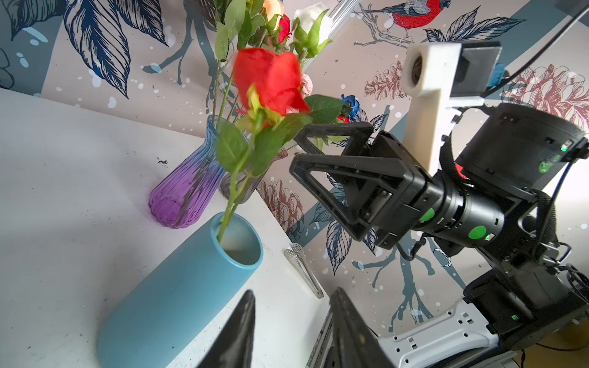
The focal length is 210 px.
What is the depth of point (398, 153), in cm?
16.4
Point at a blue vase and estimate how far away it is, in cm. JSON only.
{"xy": [178, 287], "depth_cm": 20.5}
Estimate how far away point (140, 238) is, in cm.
36.9
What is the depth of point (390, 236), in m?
0.16
